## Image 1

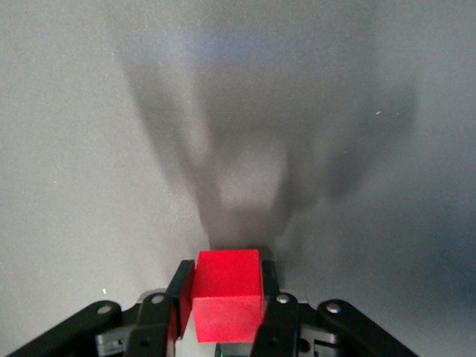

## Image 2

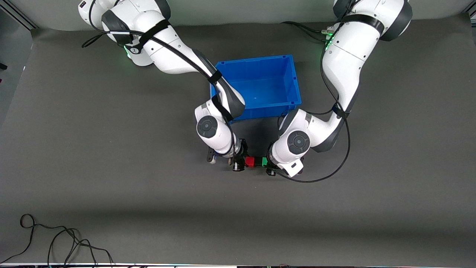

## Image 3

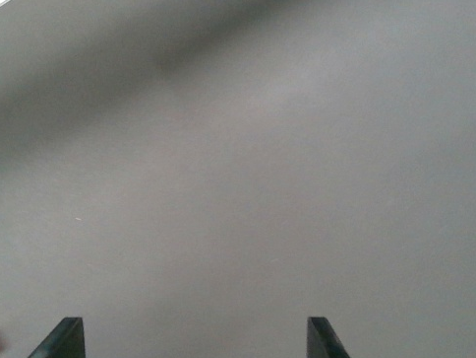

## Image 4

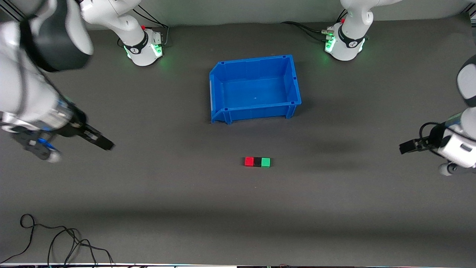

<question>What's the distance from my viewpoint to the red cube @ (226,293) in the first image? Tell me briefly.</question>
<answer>The depth is 136 millimetres.</answer>
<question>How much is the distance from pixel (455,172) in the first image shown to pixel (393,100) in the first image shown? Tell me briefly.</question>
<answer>56 millimetres</answer>
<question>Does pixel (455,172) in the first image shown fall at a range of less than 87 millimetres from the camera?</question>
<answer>no</answer>
